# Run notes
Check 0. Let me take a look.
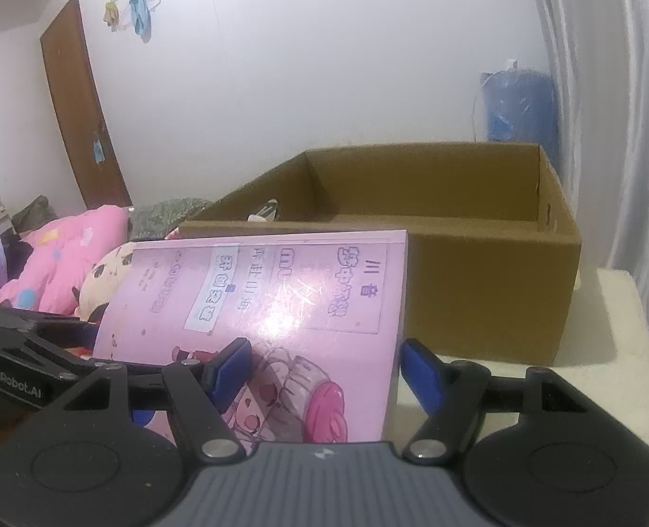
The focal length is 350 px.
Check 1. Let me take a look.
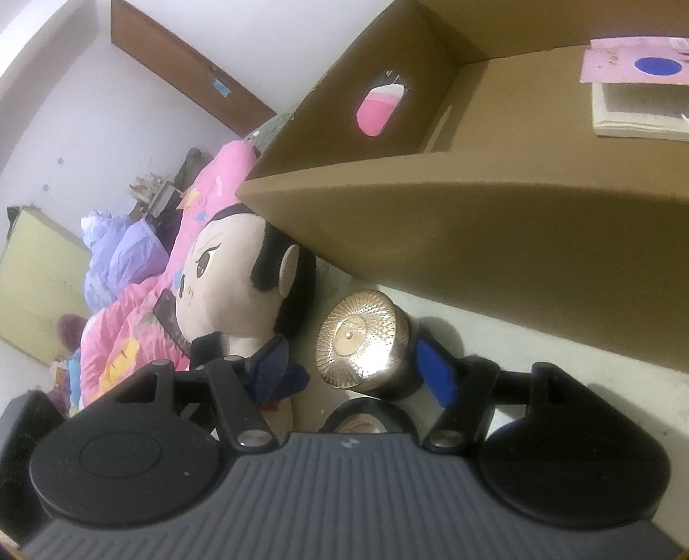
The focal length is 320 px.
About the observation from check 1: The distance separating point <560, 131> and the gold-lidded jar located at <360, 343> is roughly 19.8 centimetres.
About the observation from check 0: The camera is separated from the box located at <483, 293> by 24.4 centimetres.
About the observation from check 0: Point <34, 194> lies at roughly 208.2 centimetres from the camera.
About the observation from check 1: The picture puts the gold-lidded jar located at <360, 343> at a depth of 17.4 centimetres.
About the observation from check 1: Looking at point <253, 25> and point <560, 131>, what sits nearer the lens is point <560, 131>.
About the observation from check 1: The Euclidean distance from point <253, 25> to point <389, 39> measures 169.0 centimetres.
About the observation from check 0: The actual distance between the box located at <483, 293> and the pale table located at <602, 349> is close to 15.1 centimetres.
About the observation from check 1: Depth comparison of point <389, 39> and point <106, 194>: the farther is point <106, 194>.
